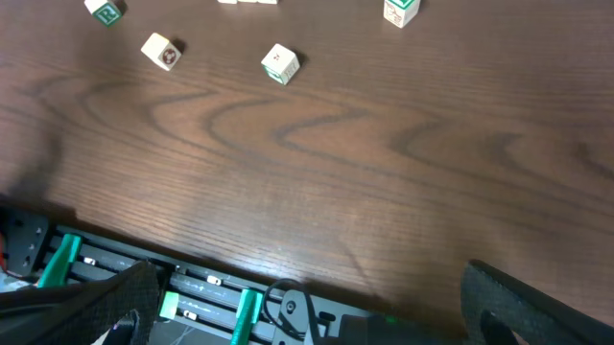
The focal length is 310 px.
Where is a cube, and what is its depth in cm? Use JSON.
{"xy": [280, 61], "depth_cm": 36.1}
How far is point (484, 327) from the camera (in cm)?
8.0
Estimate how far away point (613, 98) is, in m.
0.310
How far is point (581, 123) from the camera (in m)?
0.310
